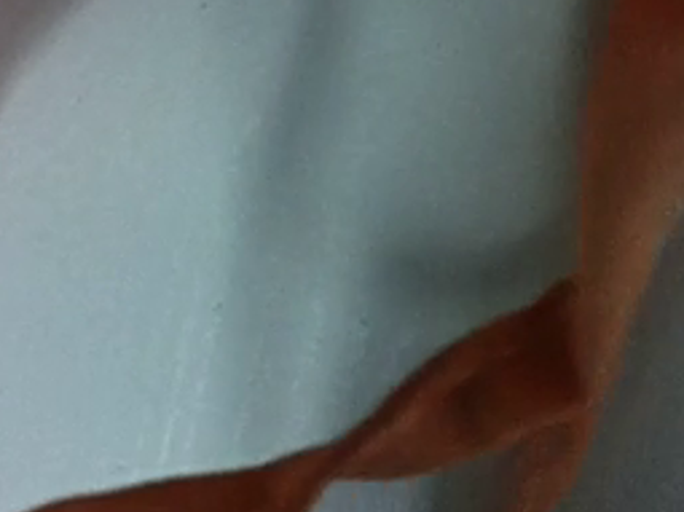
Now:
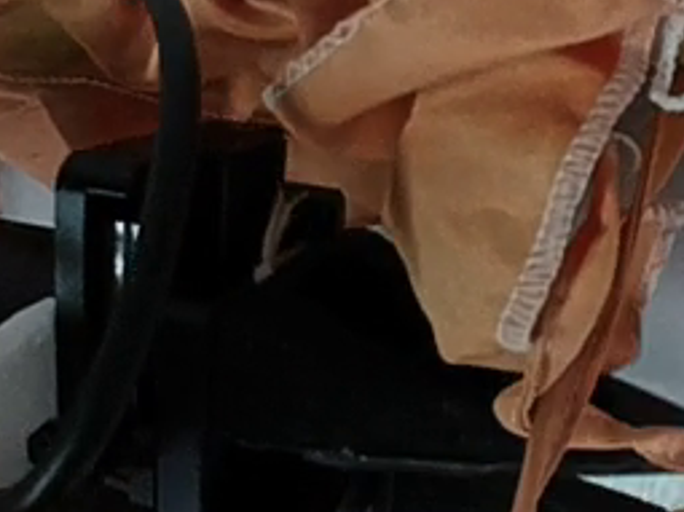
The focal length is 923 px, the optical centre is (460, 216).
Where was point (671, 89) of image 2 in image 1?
moved
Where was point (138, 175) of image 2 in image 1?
moved
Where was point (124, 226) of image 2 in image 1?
moved
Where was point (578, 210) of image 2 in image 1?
moved
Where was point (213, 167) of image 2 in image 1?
moved
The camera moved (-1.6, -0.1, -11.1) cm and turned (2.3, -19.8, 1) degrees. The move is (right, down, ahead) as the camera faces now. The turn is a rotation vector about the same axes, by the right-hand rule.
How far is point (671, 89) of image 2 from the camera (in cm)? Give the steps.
Same point in image 1: it moved, so can't triangulate
Depth by eye ≈ 10.5 cm
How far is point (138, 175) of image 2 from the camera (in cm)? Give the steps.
Same point in image 1: it moved, so can't triangulate
Depth by eye ≈ 12.5 cm
